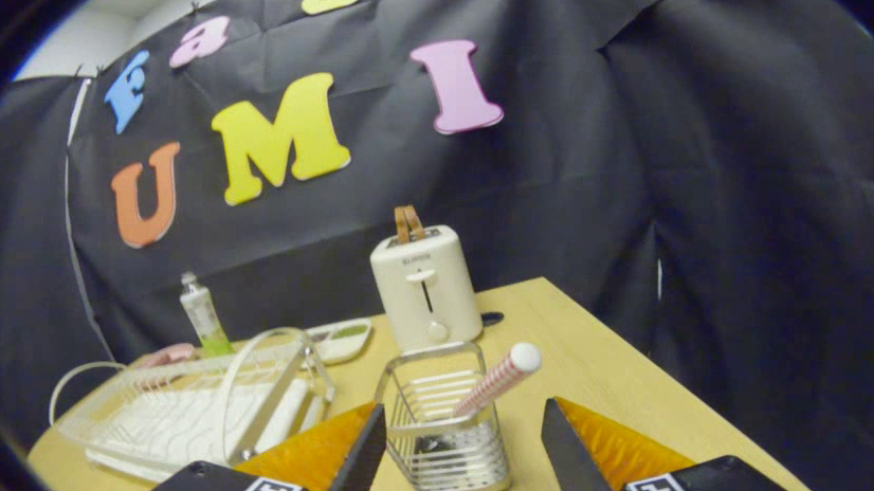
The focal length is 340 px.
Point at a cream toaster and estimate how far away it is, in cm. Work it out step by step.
Position in the image: (420, 270)
Opposite edges: (382, 301), (469, 278)
Size in pixels = √((469 − 382)² + (301 − 278)²) = 90 px
True size ≈ 11.5 cm
Distance from the camera = focal length × true size / size in pixels = 340 × 11.5 / 90 = 43.4 cm
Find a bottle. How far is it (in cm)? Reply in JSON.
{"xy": [195, 299], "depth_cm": 45.5}
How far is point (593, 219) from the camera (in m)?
0.757
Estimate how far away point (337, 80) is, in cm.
63.8
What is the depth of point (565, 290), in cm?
78.2
